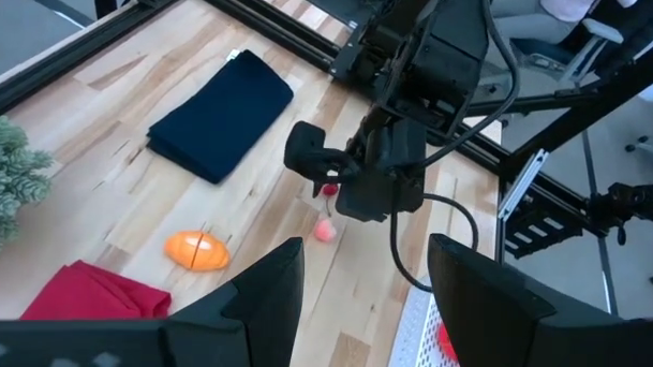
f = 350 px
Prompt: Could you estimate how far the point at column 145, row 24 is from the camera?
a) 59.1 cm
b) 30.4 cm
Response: a)

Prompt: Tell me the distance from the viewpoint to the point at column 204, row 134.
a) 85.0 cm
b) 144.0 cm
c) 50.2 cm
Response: c)

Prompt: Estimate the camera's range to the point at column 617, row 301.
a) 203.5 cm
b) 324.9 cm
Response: a)

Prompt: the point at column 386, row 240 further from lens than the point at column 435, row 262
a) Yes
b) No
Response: a)

